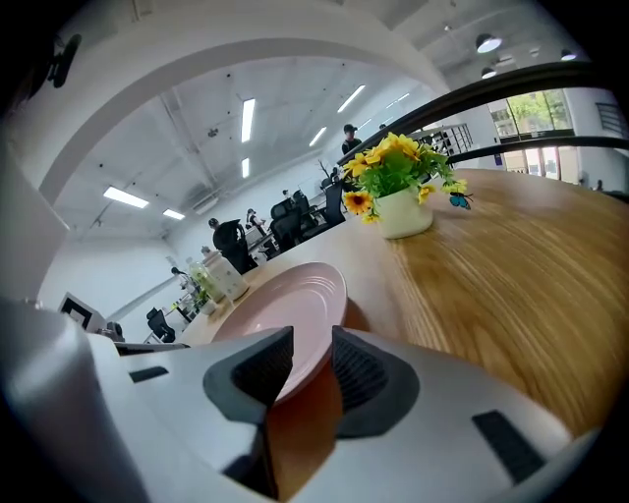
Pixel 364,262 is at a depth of 0.25 m.
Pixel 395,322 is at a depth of 0.13 m.
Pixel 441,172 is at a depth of 0.16 m.
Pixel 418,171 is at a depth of 0.18 m.
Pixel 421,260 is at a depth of 0.17 m.
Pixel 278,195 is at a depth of 5.45 m.
